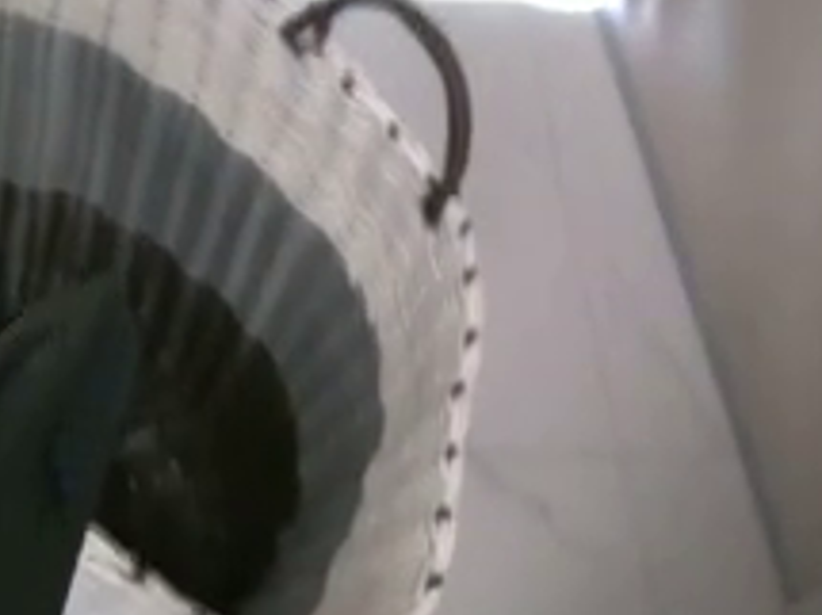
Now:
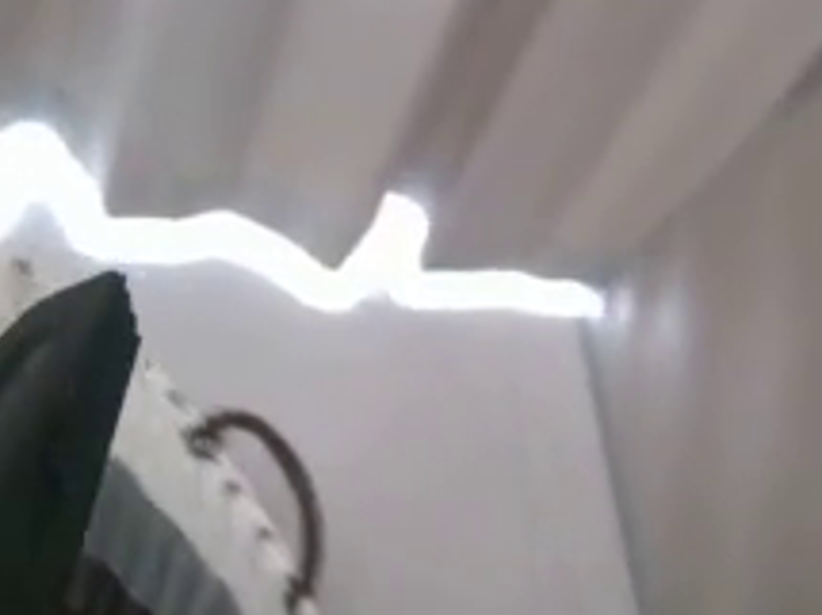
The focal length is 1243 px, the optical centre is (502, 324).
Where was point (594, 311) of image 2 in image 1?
[613, 6]
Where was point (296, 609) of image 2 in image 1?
[440, 219]
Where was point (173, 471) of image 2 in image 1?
[257, 90]
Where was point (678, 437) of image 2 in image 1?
[722, 120]
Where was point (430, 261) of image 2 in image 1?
out of view
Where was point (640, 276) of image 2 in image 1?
out of view
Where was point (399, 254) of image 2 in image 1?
out of view
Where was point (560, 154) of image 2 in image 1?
out of view
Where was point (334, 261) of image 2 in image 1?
out of view
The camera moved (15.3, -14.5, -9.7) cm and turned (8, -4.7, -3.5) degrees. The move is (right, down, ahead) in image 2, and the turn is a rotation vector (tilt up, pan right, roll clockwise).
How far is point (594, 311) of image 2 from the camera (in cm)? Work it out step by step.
Same point in image 1: (613, 6)
Lens distortion: small
Corrected for the turn = (613, 6) rotated by (-8, 4.7, 3.5) degrees = (727, 193)
Shift in x = 727 - 594 = 133 px
Pixels from centre = 727 - 502 = 225 px
Depth = (focal length * move right - pixels from centre * move ahead) / shift = (1243 * 15.3 - 225 * (-9.7)) / 133 = (19017.9 - (-2182.5)) / 133 = 21200.4 / 133 = 159.4 cm
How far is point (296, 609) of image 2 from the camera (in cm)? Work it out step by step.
Same point in image 1: (440, 219)
Lens distortion: small
Corrected for the turn = (440, 219) rotated by (-8, 4.7, 3.5) degrees = (543, 392)
Shift in x = 543 - 296 = 247 px
Pixels from centre = 543 - 502 = 41 px
Depth = (focal length * move right - pixels from centre * move ahead) / shift = (1243 * 15.3 - 41 * (-9.7)) / 247 = (19017.9 - (-397.7)) / 247 = 19415.6 / 247 = 78.6 cm
